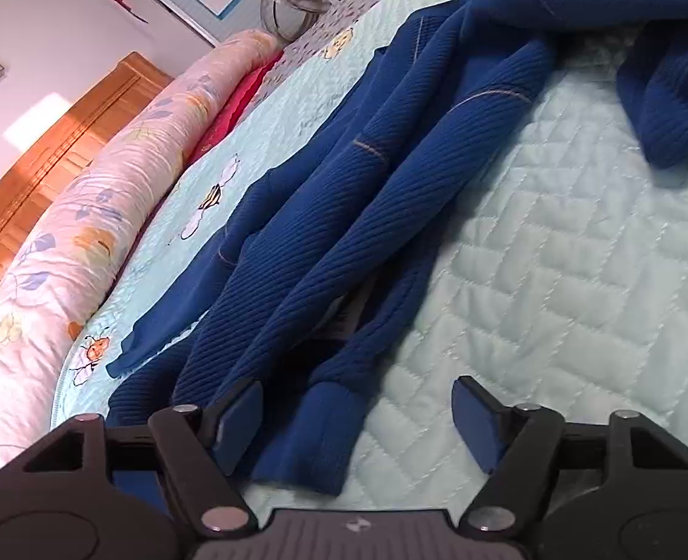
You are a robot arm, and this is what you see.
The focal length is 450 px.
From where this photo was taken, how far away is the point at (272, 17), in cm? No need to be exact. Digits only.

219

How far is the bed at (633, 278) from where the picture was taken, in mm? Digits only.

119

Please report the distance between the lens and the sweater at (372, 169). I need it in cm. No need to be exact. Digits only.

22

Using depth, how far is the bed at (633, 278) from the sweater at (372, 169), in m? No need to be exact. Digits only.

0.14

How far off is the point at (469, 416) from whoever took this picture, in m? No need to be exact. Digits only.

0.11

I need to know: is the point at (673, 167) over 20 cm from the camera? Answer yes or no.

no

